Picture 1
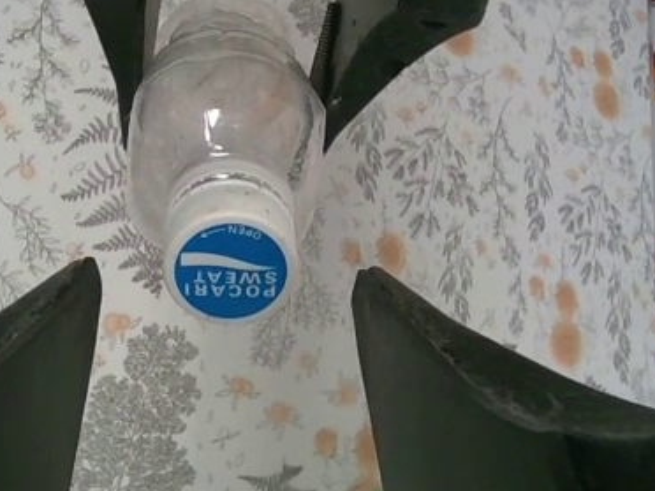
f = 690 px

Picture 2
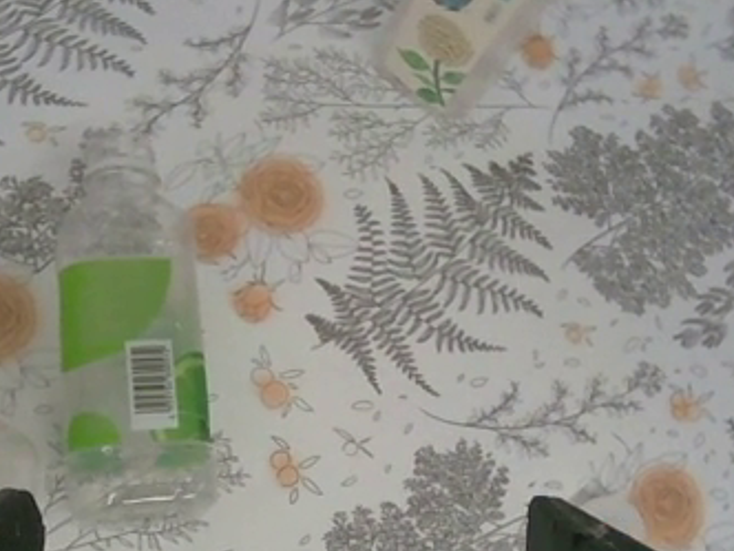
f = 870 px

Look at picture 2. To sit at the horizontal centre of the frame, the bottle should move right.
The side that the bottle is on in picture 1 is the left.
